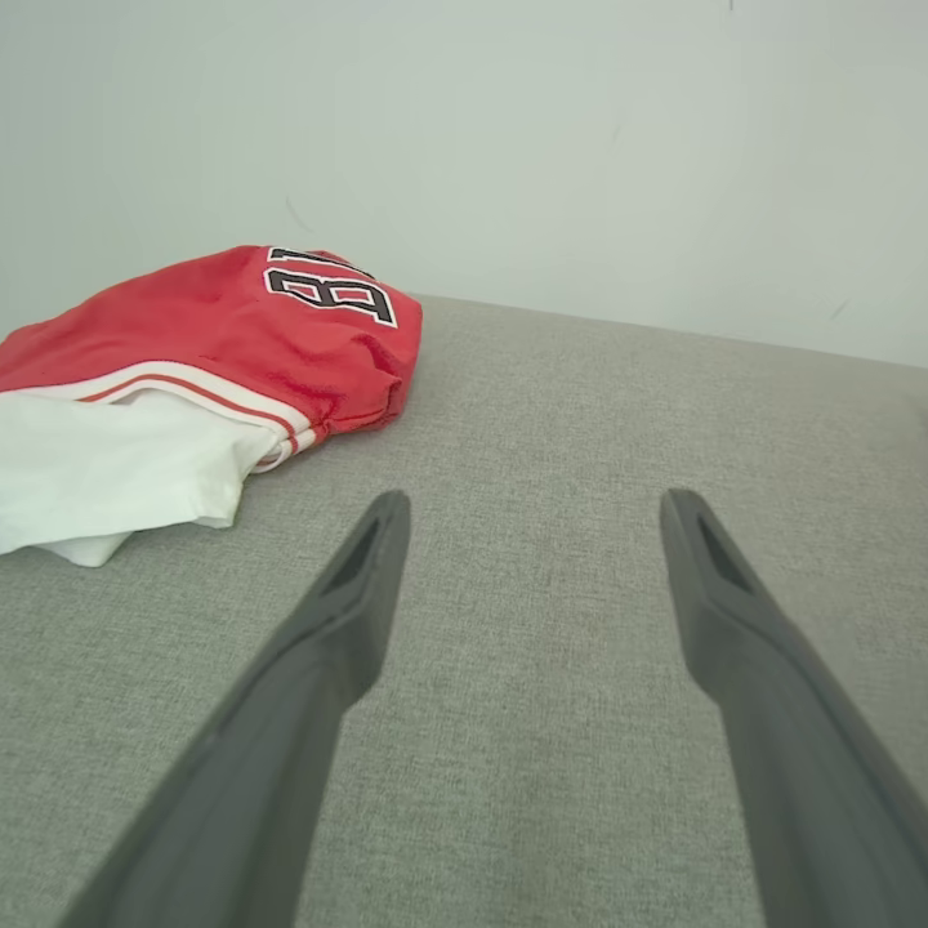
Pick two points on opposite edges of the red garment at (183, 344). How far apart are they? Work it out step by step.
Physical size ≈ 19.0 cm
Edges: (38, 323), (410, 378)
Size in the image = sqrt((410 - 38)^2 + (378 - 323)^2) = 376 px
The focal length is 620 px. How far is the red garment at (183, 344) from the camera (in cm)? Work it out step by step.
Distance from the camera = focal length * physical size / size in the image = 620 * 19.0 / 376 = 31.3 cm
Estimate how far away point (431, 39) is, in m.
0.557
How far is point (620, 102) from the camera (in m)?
0.570
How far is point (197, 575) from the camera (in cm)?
23.0
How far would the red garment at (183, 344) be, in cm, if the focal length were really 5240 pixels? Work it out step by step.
Distance from the camera = focal length * physical size / size in the image = 5240 * 19.0 / 376 = 264.8 cm
